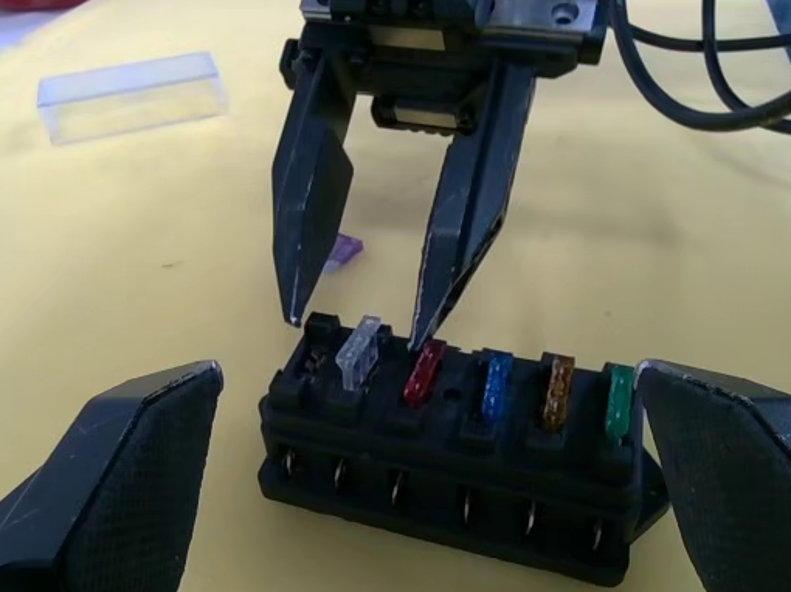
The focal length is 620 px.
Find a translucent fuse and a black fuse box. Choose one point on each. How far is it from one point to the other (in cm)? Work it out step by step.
Translucent fuse: at (357, 357), depth ~ 15.4 cm
Black fuse box: at (512, 490), depth ~ 14.1 cm
Offset in the image plane ~ 4.7 cm
Depth offset = 15.4 - 14.1 = 1.3 cm
Straight-line distance = sqrt(offset in the image plane**2 + depth offset**2) = sqrt(4.7**2 + 1.3**2) = 4.9 cm
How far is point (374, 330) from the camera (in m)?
0.162
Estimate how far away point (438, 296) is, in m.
0.152
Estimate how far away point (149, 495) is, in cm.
7.5
